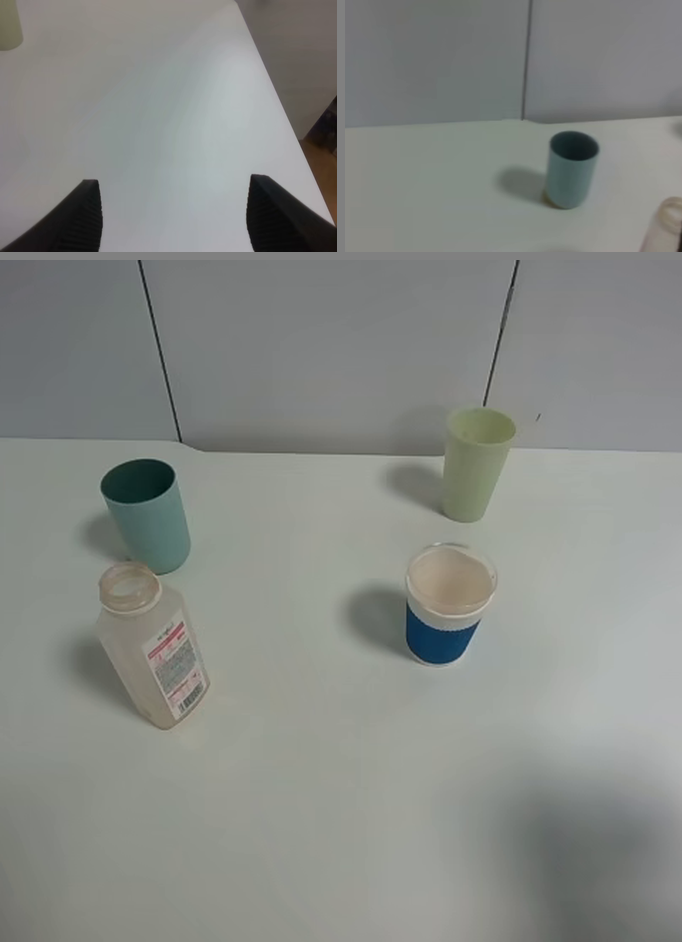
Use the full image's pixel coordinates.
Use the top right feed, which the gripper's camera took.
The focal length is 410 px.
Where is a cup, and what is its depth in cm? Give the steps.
Pixel: (571, 169)
Edge pixels: (567, 209), (576, 131)
Size in pixels = sqrt((576 - 567)**2 + (209 - 131)**2) = 79 px
Physical size ~ 11.1 cm
Distance = focal length * physical size / size in pixels = 410 * 11.1 / 79 = 57.6 cm
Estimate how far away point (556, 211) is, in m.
0.60
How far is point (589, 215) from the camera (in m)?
0.60
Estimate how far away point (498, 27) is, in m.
0.67
